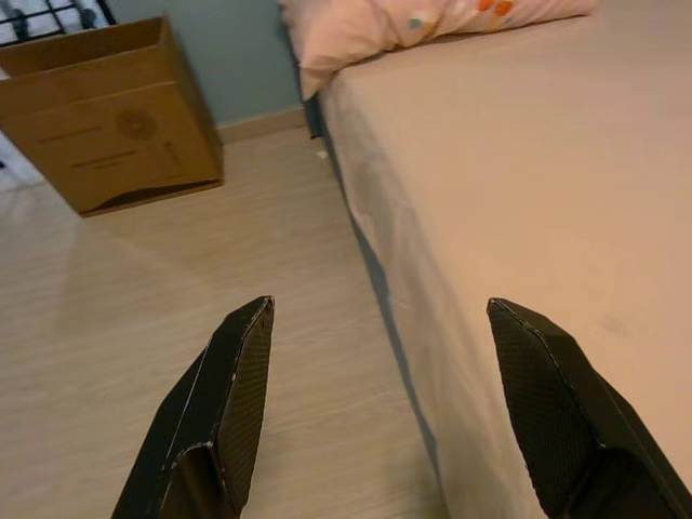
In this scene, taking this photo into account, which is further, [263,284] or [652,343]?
[263,284]

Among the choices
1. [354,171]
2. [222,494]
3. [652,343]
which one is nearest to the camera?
[222,494]

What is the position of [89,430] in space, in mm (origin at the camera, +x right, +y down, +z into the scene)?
(-505, 344, 866)

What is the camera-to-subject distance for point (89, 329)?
998 mm

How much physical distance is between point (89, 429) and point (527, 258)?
87.2cm

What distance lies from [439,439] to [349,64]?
646 mm

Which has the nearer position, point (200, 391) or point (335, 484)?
point (200, 391)

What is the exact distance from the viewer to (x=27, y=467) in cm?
84.8

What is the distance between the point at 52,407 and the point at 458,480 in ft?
2.747

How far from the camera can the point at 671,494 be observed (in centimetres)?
6.2

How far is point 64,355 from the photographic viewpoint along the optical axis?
38.06 inches

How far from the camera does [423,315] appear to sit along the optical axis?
0.499 meters

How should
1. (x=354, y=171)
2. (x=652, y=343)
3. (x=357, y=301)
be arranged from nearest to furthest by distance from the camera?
(x=652, y=343) < (x=354, y=171) < (x=357, y=301)

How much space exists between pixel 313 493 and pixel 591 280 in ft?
1.943

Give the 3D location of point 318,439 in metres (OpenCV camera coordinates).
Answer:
(-0.053, 0.338, 0.813)

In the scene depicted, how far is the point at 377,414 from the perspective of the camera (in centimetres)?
82.5

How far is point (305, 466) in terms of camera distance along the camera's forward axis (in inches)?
31.10

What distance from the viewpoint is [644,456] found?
0.065m

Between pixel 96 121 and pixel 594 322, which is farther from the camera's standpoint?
pixel 96 121

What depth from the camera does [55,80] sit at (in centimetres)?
91.4

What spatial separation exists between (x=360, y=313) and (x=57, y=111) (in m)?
0.790

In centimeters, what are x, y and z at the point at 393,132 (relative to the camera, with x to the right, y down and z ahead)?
(6.6, -17.7, 64.0)

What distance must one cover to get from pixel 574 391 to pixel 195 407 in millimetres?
63
